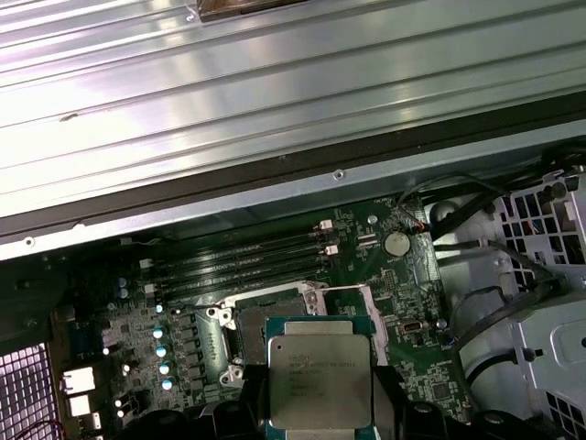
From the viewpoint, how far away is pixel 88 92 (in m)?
0.337

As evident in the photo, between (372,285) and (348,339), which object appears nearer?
(348,339)

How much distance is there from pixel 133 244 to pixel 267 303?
116 mm

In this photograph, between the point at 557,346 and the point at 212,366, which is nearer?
the point at 557,346

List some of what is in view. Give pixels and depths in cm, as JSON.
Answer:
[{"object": "cpu", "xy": [321, 379], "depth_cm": 14.7}]

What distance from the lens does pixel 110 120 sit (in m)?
0.334

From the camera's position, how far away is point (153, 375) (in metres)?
0.296

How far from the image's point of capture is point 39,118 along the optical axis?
338mm

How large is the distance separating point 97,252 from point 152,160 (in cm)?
10.2

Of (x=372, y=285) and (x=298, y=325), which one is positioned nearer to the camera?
(x=298, y=325)

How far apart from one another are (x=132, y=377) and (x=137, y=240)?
0.117m

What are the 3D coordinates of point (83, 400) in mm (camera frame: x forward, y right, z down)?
(270, -156, 131)

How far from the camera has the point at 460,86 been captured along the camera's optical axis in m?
0.322

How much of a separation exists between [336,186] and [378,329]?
0.577 feet

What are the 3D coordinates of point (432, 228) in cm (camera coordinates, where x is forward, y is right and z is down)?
(31.2, 12.1, 0.3)

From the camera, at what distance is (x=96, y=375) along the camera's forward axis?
0.903 ft

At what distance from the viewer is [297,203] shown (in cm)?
25.0

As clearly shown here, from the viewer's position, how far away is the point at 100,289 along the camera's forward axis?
303mm
